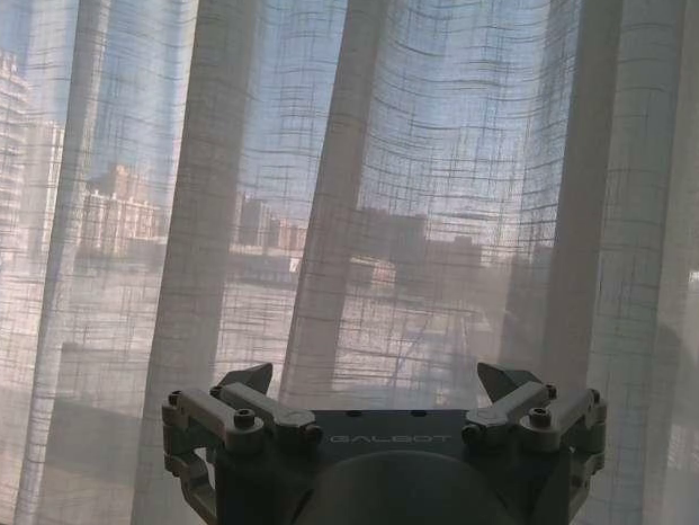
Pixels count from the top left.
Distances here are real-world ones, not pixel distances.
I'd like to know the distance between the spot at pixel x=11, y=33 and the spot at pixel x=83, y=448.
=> 19.3 inches
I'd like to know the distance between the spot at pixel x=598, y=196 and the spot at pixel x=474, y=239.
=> 4.1 inches
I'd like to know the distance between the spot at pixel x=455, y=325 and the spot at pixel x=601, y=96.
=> 8.1 inches
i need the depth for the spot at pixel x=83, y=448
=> 18.5 inches
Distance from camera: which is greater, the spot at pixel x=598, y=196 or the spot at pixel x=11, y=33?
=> The spot at pixel x=11, y=33
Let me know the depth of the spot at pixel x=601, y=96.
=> 12.5 inches
